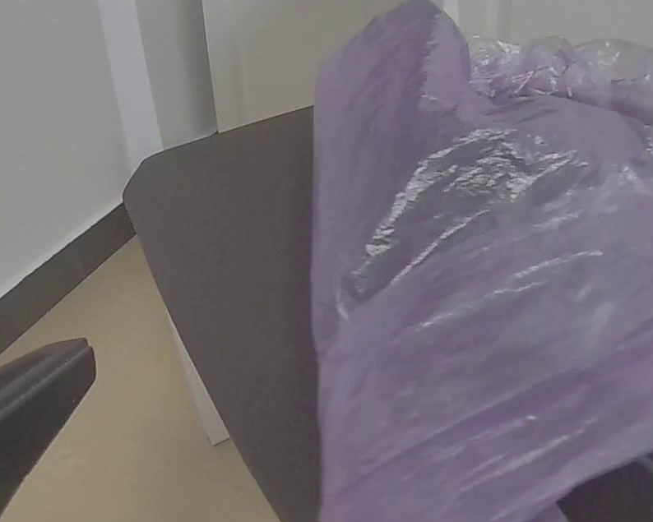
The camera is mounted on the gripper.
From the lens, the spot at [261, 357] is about 6.0 inches away.
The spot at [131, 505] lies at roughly 19.2 inches from the camera.
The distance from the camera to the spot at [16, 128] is 21.3 inches.
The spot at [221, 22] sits 23.4 inches from the camera.
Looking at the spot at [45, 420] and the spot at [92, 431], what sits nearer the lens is the spot at [45, 420].
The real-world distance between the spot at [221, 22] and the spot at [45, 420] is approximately 26.4 inches.
